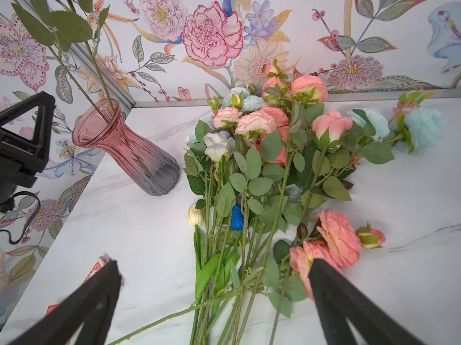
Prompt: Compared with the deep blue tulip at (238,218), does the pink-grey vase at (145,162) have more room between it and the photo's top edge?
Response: No.

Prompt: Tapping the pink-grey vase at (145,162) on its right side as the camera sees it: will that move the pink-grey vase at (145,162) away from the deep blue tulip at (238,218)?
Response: Yes.

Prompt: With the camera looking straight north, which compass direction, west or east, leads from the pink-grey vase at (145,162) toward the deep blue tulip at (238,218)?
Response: East.

